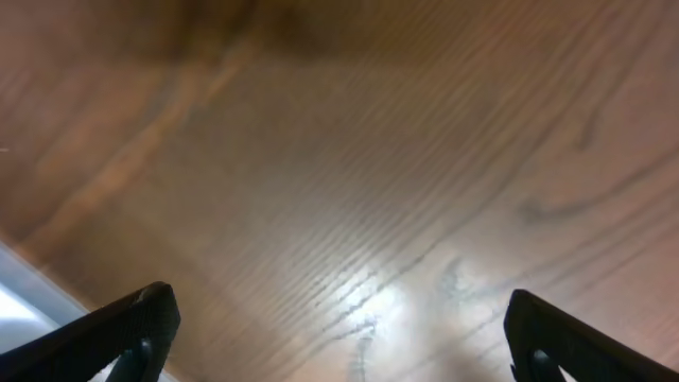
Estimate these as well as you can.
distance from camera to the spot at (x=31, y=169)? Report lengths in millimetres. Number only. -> 204
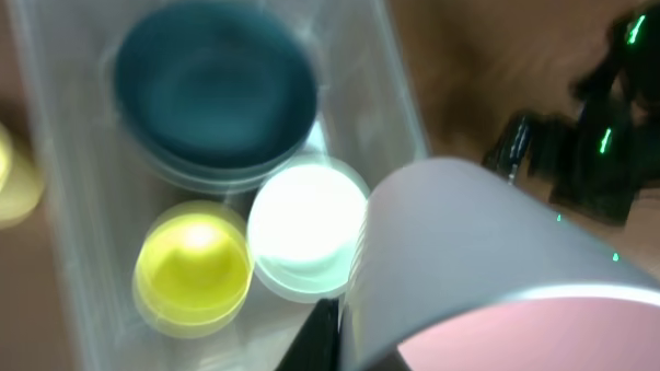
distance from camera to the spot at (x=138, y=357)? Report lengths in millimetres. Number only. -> 338
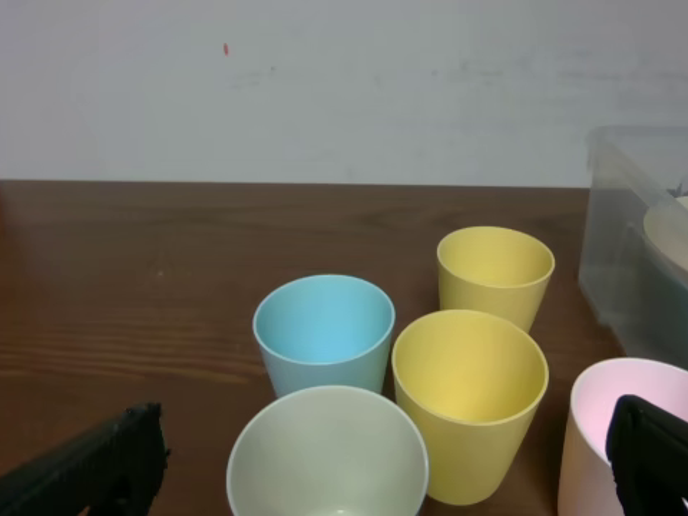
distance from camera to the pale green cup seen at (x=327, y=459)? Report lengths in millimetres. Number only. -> 220
